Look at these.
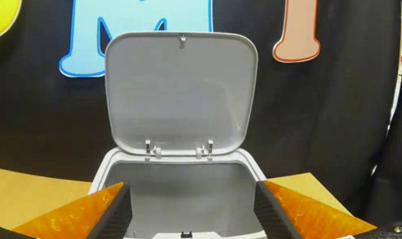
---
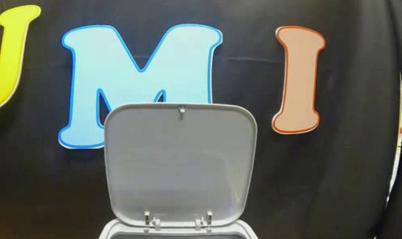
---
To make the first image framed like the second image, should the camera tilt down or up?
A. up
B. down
A. up
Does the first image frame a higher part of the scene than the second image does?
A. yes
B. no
B. no
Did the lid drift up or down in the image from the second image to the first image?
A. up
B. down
A. up
